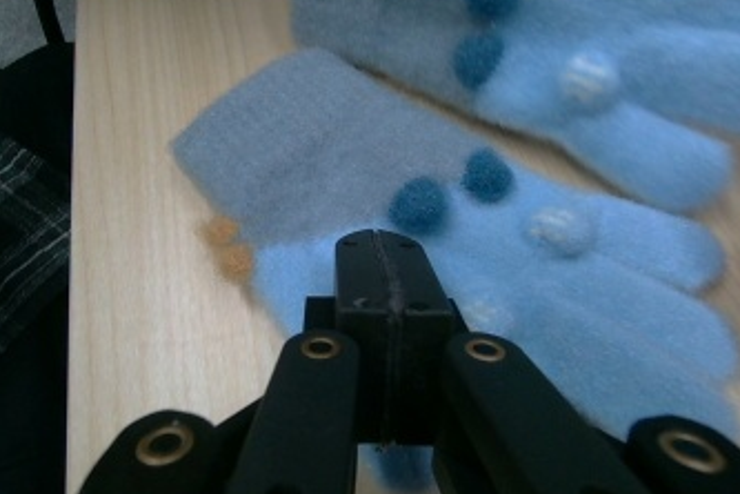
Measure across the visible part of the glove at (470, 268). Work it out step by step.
Real size: about 14.9 cm
Endpoints: (180, 133), (722, 385)
Size in the image = sqrt((722 - 180)^2 + (385 - 133)^2) = 598 px
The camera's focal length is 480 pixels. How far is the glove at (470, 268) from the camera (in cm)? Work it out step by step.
Depth = focal length * real size / size in the image = 480 * 14.9 / 598 = 12.0 cm
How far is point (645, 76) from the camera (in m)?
0.138
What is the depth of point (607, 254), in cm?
11.6
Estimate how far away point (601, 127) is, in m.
0.133
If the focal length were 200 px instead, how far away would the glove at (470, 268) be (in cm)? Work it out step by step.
Depth = focal length * real size / size in the image = 200 * 14.9 / 598 = 5.0 cm
